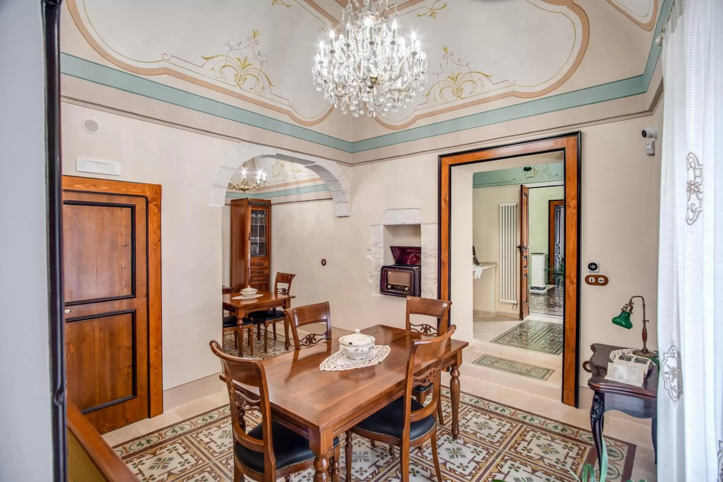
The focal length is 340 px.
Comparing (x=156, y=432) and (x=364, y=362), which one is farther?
(x=156, y=432)

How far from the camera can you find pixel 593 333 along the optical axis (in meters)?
2.95

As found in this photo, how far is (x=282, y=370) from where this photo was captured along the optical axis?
200 cm

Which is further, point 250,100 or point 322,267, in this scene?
point 322,267

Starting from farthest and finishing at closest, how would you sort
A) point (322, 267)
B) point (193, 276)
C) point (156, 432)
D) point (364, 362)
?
point (322, 267) → point (193, 276) → point (156, 432) → point (364, 362)

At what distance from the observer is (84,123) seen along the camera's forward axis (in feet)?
8.25

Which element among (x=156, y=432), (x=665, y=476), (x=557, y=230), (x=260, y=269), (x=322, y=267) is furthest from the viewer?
(x=557, y=230)

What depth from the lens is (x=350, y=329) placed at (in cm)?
475

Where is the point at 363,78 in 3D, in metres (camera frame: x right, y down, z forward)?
(0.01, -1.12, 2.32)

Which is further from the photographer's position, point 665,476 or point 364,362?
point 364,362

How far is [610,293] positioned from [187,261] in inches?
147

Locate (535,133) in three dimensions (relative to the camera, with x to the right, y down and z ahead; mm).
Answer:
(1689, -1044, 3264)

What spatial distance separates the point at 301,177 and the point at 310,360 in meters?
4.07

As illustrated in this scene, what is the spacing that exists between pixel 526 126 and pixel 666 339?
254 cm

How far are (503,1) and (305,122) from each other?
2.35m

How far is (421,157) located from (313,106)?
1472 mm

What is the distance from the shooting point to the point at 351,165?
4773mm

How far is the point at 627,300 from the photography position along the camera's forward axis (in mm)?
2795

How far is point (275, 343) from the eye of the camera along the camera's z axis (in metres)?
4.83

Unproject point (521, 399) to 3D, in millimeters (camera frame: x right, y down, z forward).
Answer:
(1510, 1489, 3168)

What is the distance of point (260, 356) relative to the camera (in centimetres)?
429

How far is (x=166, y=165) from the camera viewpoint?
295cm

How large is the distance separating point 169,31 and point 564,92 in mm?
3477
